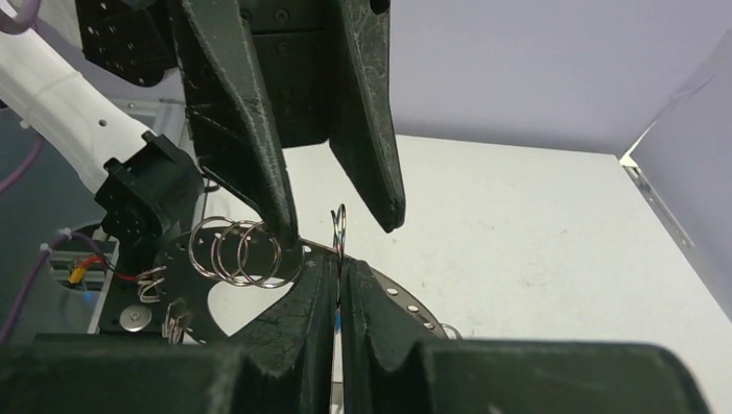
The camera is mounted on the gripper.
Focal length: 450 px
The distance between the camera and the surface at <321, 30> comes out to 18.1 cm.
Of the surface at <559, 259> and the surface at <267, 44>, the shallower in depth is the surface at <267, 44>.
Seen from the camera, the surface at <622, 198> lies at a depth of 77.2 cm.
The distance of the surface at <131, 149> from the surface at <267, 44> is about 28.2 cm.
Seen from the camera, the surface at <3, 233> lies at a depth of 47.8 cm.
